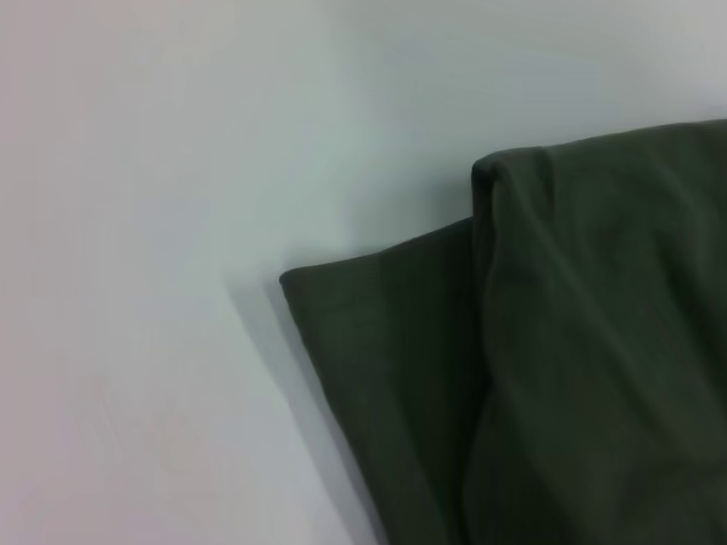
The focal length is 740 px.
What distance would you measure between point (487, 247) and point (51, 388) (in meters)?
0.126

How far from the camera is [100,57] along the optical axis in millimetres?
234

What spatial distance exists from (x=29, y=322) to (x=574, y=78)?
7.70 inches

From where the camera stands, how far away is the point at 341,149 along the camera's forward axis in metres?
0.238

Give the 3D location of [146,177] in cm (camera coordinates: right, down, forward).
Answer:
(-6.5, -2.8, 22.2)

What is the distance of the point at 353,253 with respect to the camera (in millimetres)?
225

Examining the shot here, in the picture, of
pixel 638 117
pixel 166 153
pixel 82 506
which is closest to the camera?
pixel 82 506

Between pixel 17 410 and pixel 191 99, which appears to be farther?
pixel 191 99

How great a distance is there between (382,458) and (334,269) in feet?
0.179

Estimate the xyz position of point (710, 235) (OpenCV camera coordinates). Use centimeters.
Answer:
(10.5, -1.1, 22.8)

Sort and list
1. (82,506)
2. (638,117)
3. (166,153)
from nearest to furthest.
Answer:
1. (82,506)
2. (166,153)
3. (638,117)

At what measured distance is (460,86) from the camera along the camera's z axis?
256 millimetres

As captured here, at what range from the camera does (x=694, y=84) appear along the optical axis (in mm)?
276

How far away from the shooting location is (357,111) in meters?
0.245

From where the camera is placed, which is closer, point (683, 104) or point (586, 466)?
point (586, 466)

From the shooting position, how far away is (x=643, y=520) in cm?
19.2

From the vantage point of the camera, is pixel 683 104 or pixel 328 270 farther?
pixel 683 104

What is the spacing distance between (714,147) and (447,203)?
0.088 metres

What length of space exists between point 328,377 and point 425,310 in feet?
0.114

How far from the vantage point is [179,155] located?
22.6 cm

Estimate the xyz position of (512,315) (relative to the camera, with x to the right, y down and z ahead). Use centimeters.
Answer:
(4.1, 1.2, 20.3)

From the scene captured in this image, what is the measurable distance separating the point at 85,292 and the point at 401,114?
0.114 m

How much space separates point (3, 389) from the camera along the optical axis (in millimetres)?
193
